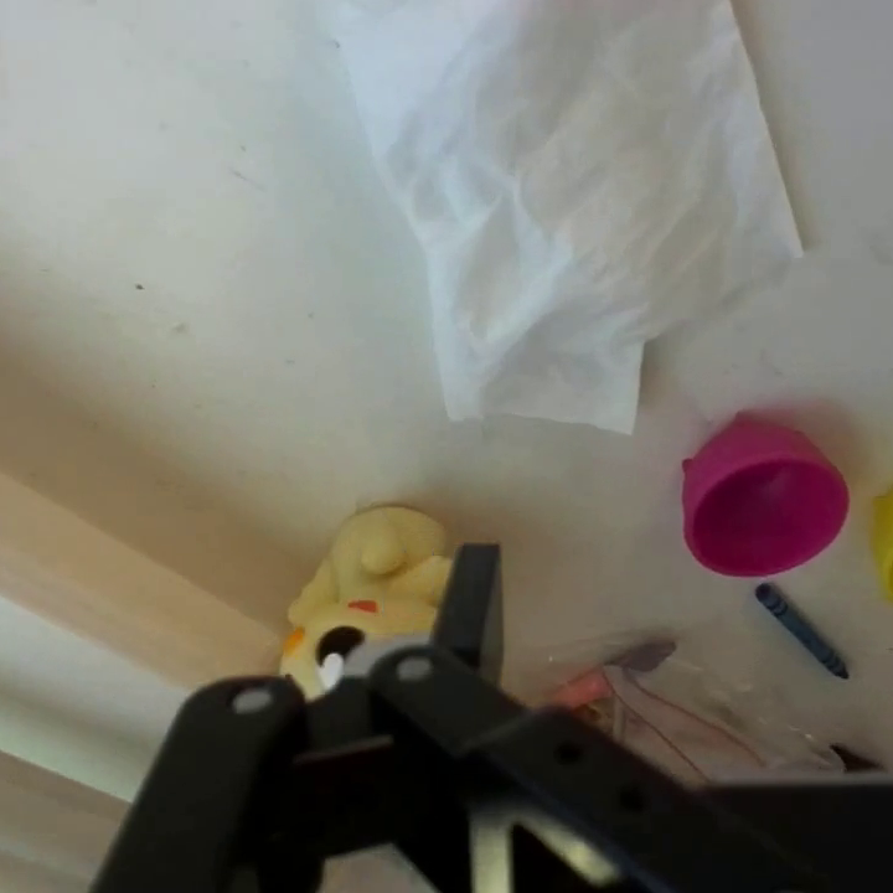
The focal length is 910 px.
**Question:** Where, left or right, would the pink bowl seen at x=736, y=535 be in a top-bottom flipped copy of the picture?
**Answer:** right

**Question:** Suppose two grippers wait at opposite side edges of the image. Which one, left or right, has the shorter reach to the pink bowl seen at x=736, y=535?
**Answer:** right

